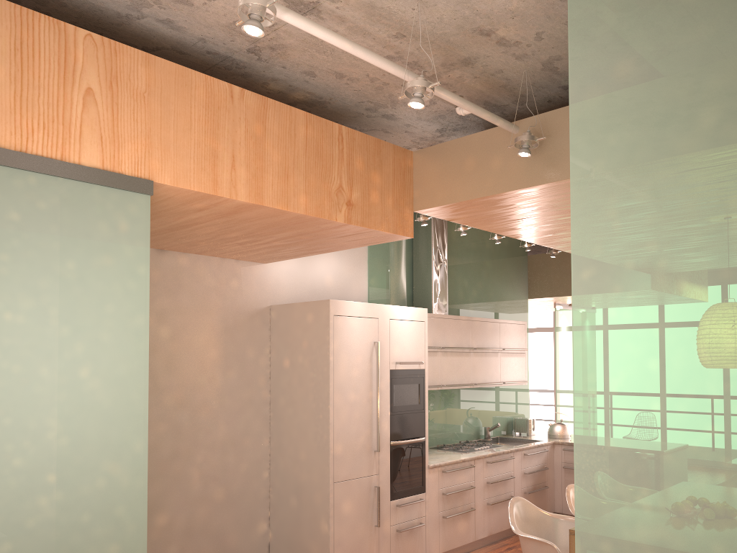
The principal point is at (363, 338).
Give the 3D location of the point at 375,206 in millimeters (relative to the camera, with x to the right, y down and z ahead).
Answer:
(71, -811, 3904)

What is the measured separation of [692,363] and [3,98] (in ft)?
8.62

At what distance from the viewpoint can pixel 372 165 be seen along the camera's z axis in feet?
12.8

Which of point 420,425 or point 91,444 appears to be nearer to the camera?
point 91,444

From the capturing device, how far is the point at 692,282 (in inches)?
79.0

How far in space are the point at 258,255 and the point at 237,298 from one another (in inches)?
16.8

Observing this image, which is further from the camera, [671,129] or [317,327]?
[317,327]

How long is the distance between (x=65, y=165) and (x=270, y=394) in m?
2.97

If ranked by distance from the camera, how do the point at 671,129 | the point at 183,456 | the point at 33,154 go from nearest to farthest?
the point at 671,129 → the point at 33,154 → the point at 183,456

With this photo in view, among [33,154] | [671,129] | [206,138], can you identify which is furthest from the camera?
[206,138]

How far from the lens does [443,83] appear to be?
362 centimetres

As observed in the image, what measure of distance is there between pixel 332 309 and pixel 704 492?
10.5ft

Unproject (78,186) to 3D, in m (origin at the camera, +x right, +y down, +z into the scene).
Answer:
(-1.17, -0.62, 2.60)

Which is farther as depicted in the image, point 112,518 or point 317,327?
point 317,327

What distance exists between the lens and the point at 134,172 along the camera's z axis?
278 cm

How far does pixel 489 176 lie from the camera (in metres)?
3.77

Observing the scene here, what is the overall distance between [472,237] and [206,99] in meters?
4.82

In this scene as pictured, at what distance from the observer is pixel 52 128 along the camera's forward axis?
2536mm

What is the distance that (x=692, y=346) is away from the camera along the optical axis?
200 centimetres

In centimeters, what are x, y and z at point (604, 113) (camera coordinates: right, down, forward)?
(84, -78, 222)

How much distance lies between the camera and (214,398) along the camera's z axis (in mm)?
4865

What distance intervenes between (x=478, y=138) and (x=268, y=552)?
3.58 meters

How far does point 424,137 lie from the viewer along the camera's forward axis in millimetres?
4498
